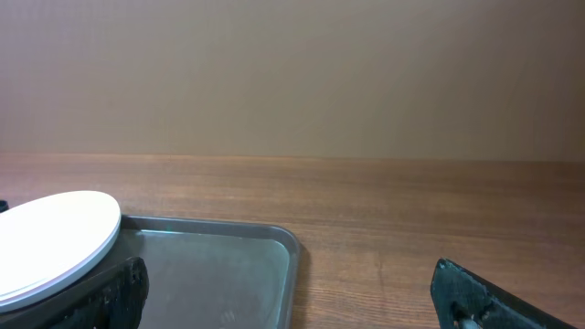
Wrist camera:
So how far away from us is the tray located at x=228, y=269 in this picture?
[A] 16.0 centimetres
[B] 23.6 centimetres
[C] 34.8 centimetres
[C]
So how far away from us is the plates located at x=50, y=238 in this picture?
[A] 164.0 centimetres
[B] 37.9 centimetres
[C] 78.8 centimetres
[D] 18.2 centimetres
[B]
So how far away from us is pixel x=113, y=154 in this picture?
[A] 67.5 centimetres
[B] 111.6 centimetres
[A]
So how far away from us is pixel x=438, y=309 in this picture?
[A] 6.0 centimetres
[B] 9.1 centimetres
[B]
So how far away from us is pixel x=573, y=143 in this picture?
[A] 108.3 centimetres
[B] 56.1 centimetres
[B]
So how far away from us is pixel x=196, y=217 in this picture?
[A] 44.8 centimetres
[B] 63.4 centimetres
[A]
